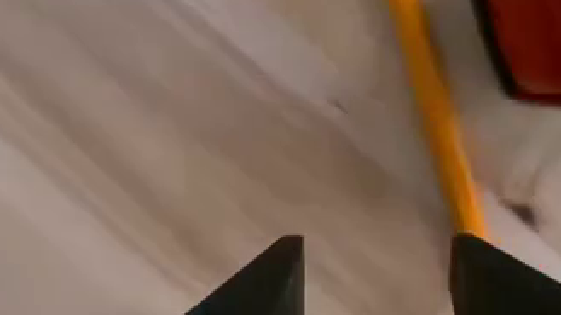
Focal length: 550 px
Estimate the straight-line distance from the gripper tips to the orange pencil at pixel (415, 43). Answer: ~2.3 in
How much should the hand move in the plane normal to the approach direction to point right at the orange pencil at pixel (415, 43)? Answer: right 0.4 in; up 1.4 in
